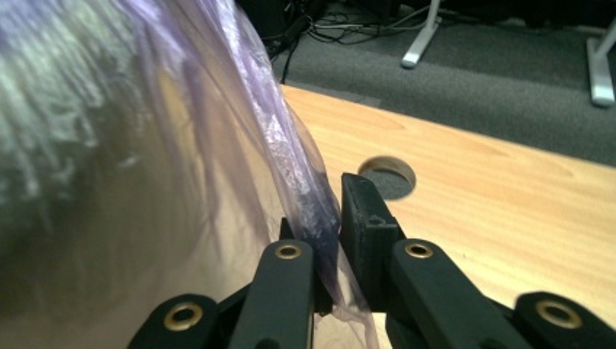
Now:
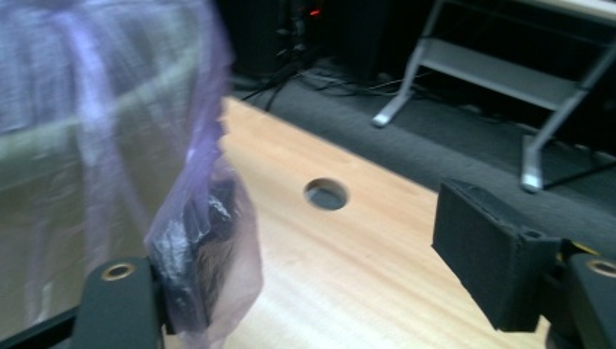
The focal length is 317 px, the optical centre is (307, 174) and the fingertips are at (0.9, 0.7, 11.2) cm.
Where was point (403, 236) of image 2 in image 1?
[504, 218]
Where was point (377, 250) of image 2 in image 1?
[472, 245]
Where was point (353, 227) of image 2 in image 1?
[434, 218]
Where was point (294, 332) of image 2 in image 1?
out of view
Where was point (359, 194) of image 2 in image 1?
[429, 169]
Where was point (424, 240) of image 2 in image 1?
[535, 220]
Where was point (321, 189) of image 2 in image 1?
[377, 169]
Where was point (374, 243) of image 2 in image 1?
[467, 236]
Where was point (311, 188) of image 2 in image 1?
[363, 170]
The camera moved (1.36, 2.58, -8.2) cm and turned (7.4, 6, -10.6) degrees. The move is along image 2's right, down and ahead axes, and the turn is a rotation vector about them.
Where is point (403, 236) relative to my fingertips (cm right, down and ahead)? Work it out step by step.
Match in image 1: (504, 218)
Lens distortion: small
With the camera's turn undone = (504, 218) rotated by (-7.4, -6, 10.6) degrees = (452, 289)
Shift in y = 289 - 236 = 53 px
Pixels from centre = 289 - 174 = 115 px
Depth = (focal length * move down - pixels from centre * move ahead) / shift = (317 * 2.58 - 115 * (-8.2)) / 53 = (817.86 - (-943)) / 53 = 1760.86 / 53 = 33.2 cm
Right of the camera = (x - centre x) * depth / focal length = (403 - 307) * 33.2 / 317 = 10.1 cm
Down from the camera = (y - centre y) * depth / focal length = (236 - 174) * 33.2 / 317 = 6.5 cm
Offset = (right, down, depth) - fingertips = (10.1, 6.5, 33.2) - (0.9, 0.7, 11.2) = (9.2, 5.8, 22.0) cm
Between the fingers? no
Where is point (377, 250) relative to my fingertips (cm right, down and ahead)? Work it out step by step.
Match in image 1: (472, 245)
Lens distortion: small
With the camera's turn undone = (472, 245) rotated by (-7.4, -6, 10.6) degrees = (419, 312)
Shift in y = 312 - 250 = 62 px
Pixels from centre = 312 - 174 = 138 px
Depth = (focal length * move down - pixels from centre * move ahead) / shift = (317 * 2.58 - 138 * (-8.2)) / 62 = (817.86 - (-1131.6)) / 62 = 1949.46 / 62 = 31.4 cm
Right of the camera = (x - centre x) * depth / focal length = (377 - 307) * 31.4 / 317 = 6.9 cm
Down from the camera = (y - centre y) * depth / focal length = (250 - 174) * 31.4 / 317 = 7.5 cm
Offset = (right, down, depth) - fingertips = (6.9, 7.5, 31.4) - (0.9, 0.7, 11.2) = (6.0, 6.8, 20.2) cm
Between the fingers? no
